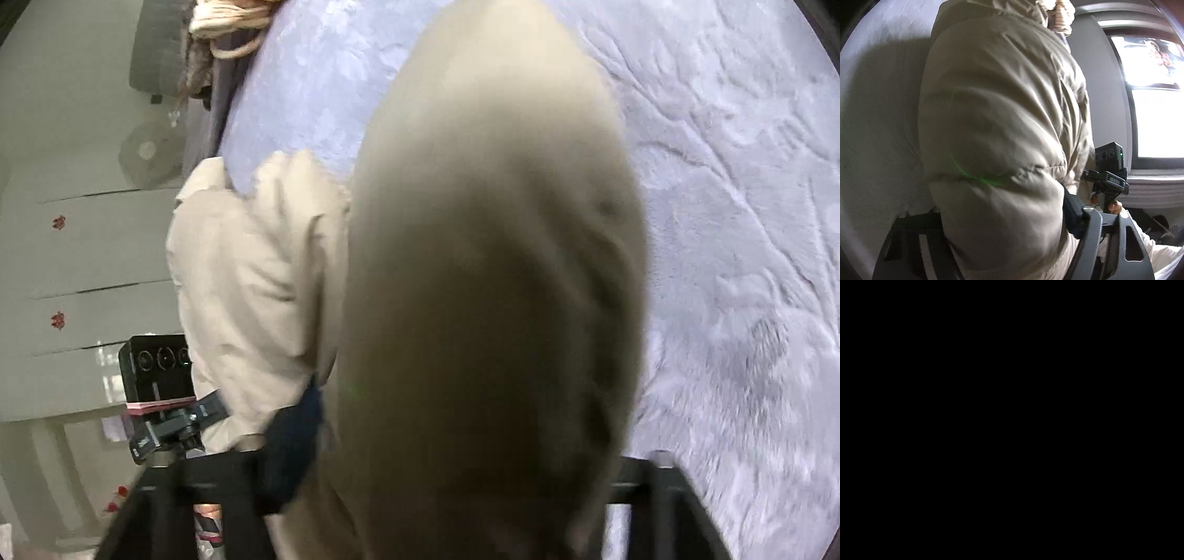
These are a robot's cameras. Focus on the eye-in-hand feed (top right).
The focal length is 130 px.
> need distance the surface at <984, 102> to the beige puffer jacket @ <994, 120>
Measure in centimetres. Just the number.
1.1
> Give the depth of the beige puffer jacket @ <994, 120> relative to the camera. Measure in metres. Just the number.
0.061
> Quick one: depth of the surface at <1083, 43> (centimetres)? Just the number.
77.0
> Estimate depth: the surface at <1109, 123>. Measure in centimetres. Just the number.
81.5
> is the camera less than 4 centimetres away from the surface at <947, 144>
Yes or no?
no
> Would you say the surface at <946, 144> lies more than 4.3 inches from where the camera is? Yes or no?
no
